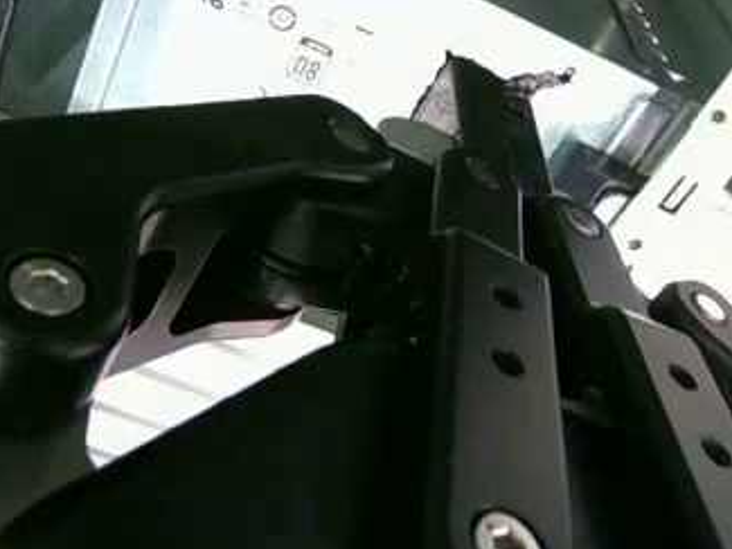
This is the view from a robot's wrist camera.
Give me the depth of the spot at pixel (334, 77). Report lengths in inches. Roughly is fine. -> 9 inches
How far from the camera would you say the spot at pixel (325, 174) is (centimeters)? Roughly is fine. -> 11 centimeters
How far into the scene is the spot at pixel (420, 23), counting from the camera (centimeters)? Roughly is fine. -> 21 centimeters
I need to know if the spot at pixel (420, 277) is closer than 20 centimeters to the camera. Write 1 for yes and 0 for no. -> 1
